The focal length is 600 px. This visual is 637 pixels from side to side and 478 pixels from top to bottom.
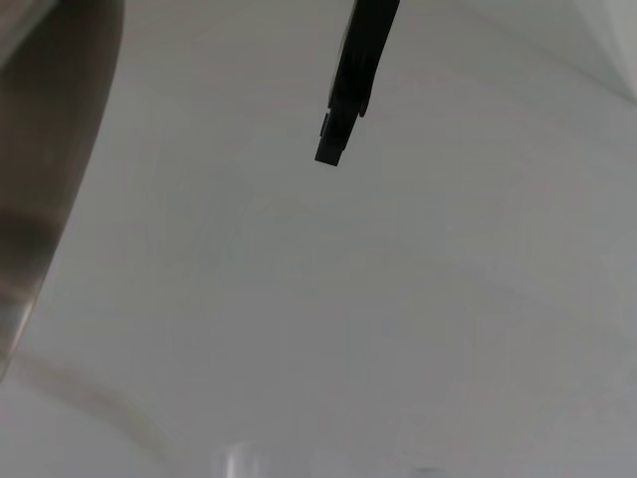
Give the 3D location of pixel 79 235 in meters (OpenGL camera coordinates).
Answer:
(-0.173, 0.003, -0.427)

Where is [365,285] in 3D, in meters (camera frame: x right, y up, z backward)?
(0.030, -0.033, -0.447)

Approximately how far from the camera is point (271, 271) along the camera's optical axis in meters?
0.445

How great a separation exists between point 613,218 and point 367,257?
206mm

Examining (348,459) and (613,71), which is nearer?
(348,459)

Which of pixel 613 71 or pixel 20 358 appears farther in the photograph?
pixel 613 71

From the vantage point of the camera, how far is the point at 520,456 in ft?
1.436

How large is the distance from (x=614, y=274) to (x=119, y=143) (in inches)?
15.31

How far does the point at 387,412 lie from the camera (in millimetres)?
423

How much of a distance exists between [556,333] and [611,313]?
0.162ft

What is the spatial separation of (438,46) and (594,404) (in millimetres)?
304

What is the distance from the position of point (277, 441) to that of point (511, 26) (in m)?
0.382

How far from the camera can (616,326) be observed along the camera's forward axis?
0.463 meters

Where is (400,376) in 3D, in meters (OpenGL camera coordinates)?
(0.053, -0.097, -0.428)

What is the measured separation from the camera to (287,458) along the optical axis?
41.3 cm

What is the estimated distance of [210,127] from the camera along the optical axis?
0.456 m

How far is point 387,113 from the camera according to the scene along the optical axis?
0.484 meters

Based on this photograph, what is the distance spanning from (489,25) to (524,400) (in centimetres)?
30.4

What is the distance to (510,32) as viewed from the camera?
51.1 cm

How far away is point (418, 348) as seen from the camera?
0.436 meters

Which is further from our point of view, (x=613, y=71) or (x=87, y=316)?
(x=613, y=71)
